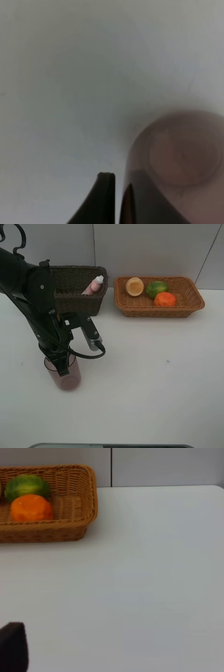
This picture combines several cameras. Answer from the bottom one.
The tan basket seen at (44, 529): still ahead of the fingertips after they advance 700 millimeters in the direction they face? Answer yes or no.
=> no
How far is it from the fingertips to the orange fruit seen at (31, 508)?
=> about 435 millimeters
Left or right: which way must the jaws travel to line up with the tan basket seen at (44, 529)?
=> left
